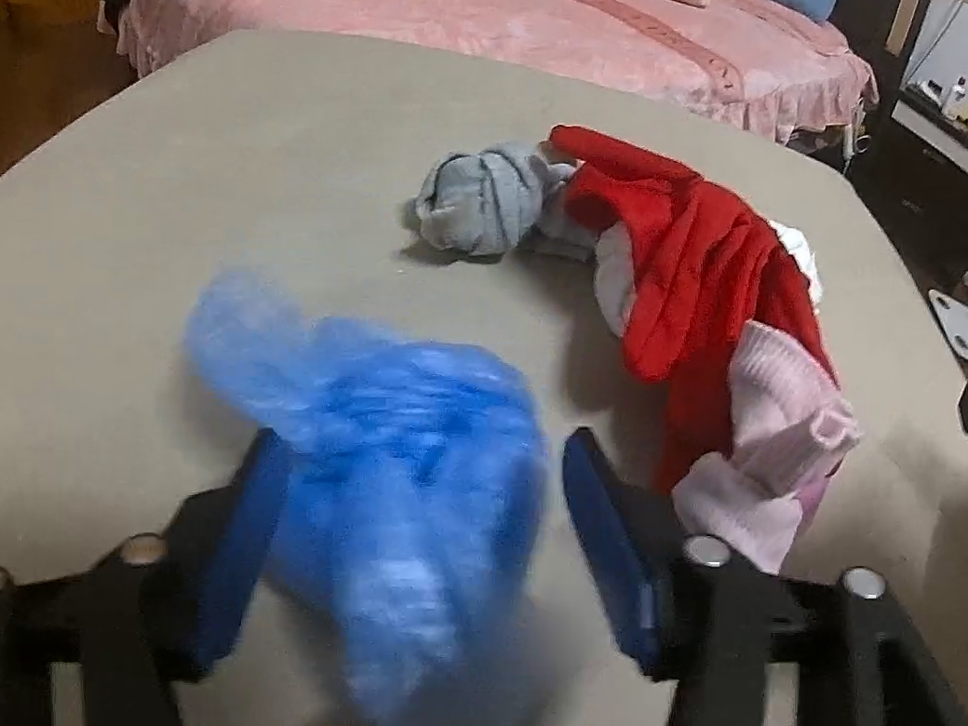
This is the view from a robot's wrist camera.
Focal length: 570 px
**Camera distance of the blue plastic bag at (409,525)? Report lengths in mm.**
I'd estimate 111 millimeters.

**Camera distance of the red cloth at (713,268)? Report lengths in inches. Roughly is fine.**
I'd say 7 inches.

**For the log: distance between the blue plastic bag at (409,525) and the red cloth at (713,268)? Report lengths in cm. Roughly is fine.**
Close to 12 centimeters.

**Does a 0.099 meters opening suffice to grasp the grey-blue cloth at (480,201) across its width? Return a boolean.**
true

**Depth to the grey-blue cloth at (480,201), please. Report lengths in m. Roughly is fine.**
Around 0.22 meters.

